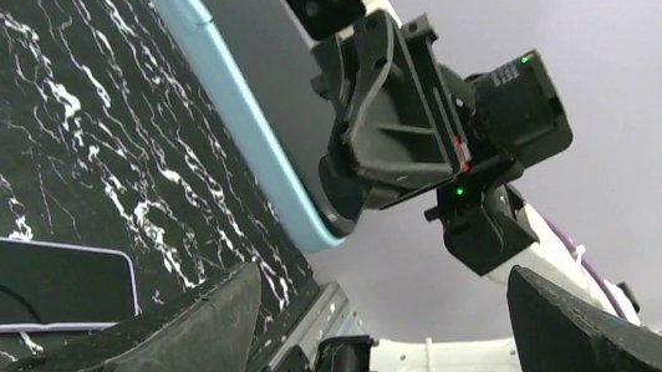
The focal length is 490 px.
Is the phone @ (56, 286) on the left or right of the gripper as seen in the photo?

My answer: left.

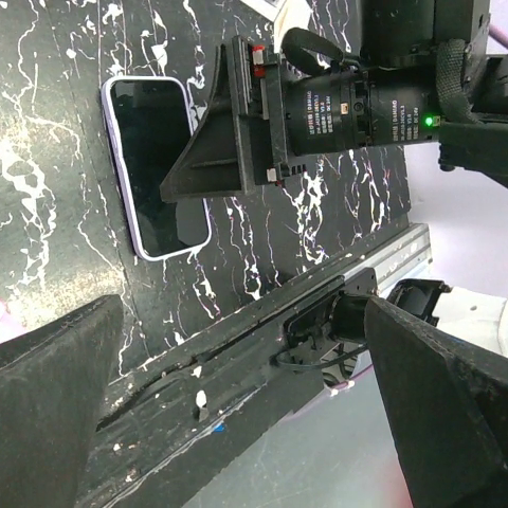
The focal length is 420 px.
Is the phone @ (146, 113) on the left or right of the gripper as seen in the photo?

My answer: left.

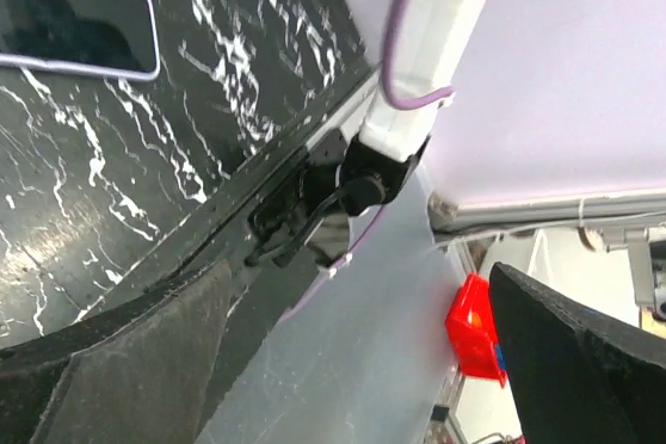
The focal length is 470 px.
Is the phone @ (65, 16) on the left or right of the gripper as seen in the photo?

My answer: left.

